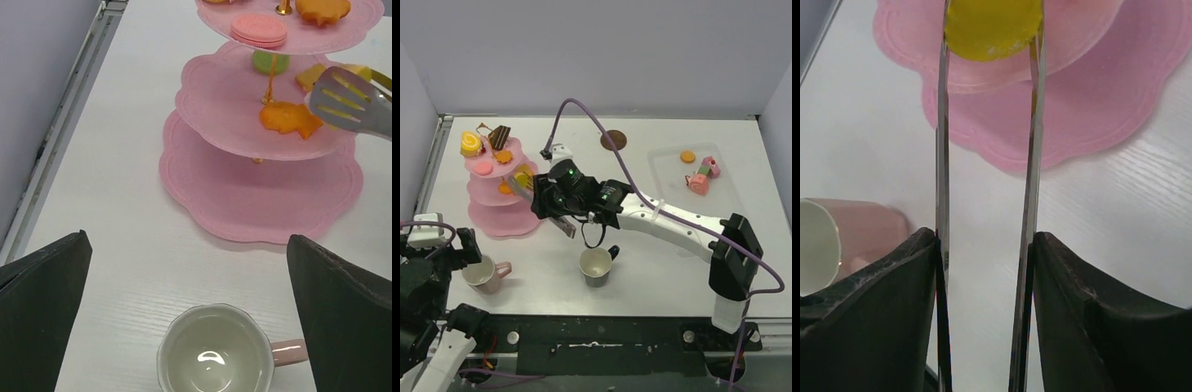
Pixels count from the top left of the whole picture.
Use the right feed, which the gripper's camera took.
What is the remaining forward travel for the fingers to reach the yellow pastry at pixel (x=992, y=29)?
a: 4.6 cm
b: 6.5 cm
b: 6.5 cm

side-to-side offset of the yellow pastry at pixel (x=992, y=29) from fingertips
0.3 cm right

